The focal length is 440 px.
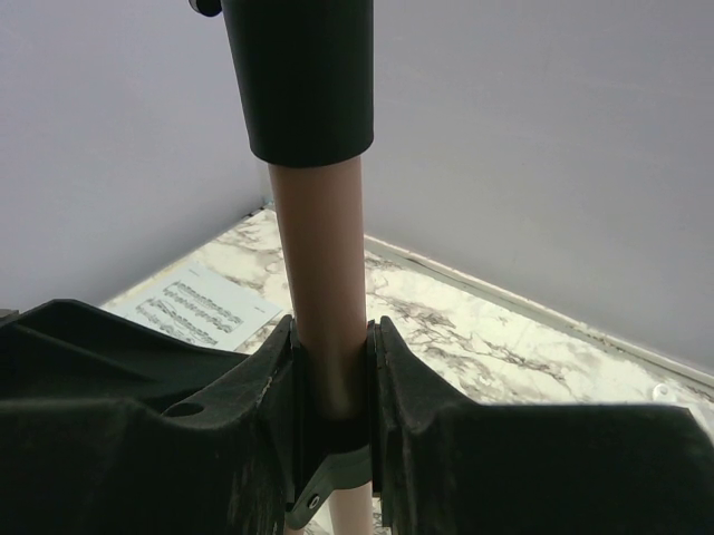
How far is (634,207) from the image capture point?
465 millimetres

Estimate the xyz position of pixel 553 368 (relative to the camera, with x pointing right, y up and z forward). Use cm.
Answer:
(23.2, -11.7, 52.2)

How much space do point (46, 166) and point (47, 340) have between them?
0.56 m

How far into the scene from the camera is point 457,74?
1.656ft

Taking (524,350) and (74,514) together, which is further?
(524,350)

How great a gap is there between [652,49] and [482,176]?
21.9 centimetres

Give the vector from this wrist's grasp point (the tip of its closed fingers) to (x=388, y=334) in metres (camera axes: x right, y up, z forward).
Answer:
(0.014, 0.002, -0.028)

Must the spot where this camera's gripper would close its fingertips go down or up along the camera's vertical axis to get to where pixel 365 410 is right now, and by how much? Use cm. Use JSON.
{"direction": "down", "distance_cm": 2.0}

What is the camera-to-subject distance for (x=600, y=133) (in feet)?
1.46

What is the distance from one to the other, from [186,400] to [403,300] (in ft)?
1.81

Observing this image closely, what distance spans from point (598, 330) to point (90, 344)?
590 mm

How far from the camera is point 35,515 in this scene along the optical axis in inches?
1.16

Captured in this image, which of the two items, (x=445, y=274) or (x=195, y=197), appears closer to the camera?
(x=445, y=274)

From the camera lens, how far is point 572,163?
1.568 feet

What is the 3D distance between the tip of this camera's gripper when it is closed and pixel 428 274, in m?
0.53

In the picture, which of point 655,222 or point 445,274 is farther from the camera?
point 445,274

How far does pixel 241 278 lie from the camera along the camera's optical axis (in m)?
0.67

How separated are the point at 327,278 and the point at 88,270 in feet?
2.25

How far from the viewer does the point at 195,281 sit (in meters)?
0.67

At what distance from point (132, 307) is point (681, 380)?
28.28 inches

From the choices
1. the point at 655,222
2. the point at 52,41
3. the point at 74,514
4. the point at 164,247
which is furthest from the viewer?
the point at 164,247

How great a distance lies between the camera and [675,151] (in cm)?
41.2

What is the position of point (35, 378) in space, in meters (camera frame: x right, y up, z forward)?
(-0.098, -0.032, 0.130)

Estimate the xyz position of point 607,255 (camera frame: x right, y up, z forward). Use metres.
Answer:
(0.293, 0.018, 0.516)

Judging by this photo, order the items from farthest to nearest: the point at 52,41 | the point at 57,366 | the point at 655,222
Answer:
1. the point at 52,41
2. the point at 655,222
3. the point at 57,366

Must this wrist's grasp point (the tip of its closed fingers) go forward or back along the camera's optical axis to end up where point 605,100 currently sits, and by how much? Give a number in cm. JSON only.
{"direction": "forward", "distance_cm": 27.6}

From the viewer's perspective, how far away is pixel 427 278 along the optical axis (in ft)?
2.17
